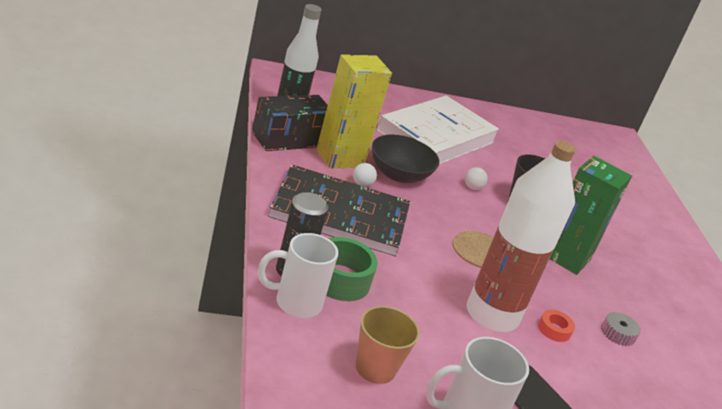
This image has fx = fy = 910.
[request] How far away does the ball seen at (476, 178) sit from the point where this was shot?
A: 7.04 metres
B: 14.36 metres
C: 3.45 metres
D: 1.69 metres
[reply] D
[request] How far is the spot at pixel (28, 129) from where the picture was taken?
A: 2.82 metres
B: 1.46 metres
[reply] A
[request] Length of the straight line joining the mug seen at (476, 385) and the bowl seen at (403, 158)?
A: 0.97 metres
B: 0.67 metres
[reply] B
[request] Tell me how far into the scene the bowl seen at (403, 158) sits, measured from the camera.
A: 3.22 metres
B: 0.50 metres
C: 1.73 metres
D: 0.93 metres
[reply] C
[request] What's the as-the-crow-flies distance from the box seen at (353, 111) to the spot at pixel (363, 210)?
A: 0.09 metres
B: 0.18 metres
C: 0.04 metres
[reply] B
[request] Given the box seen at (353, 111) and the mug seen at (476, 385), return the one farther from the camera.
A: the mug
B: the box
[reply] B
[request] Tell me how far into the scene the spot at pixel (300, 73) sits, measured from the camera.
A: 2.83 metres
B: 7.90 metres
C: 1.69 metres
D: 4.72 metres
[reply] C
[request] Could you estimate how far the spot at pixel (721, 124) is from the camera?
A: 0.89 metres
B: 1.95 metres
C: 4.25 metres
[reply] C
